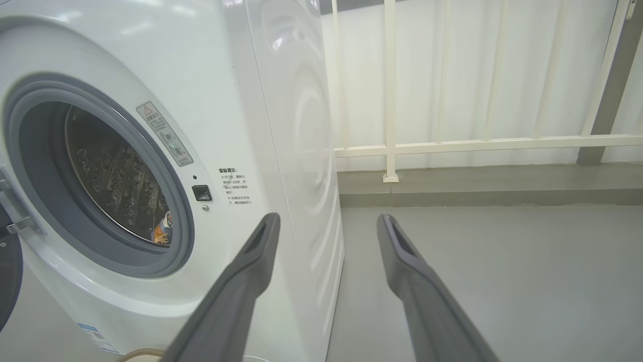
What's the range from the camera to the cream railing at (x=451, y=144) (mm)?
Around 1077 mm.
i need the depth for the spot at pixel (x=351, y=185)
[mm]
Around 1239 mm.
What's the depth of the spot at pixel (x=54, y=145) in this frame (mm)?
Around 409 mm.
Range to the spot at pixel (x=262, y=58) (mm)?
Around 266 mm.
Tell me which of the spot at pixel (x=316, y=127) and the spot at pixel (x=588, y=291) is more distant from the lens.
The spot at pixel (x=588, y=291).
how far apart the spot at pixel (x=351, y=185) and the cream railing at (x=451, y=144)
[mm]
Around 478 mm.
